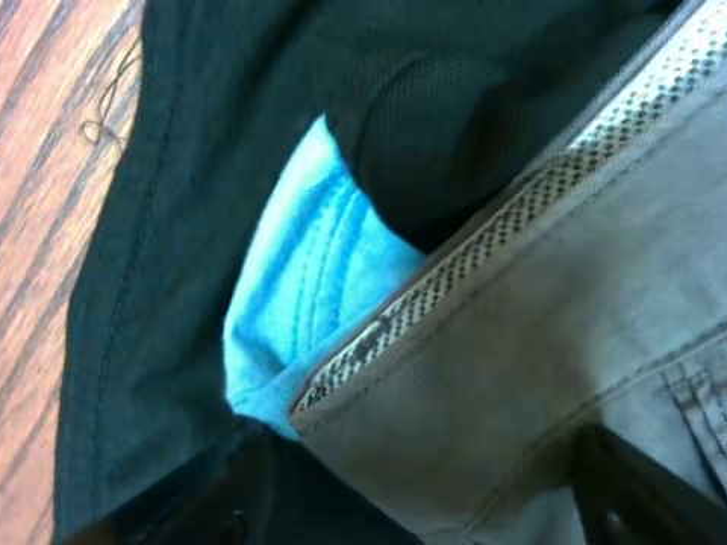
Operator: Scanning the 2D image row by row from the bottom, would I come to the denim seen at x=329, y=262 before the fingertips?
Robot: no
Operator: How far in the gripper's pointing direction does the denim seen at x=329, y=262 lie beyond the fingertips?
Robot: 14 millimetres
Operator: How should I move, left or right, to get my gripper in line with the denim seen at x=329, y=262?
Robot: left
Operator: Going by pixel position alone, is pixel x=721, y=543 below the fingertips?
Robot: yes
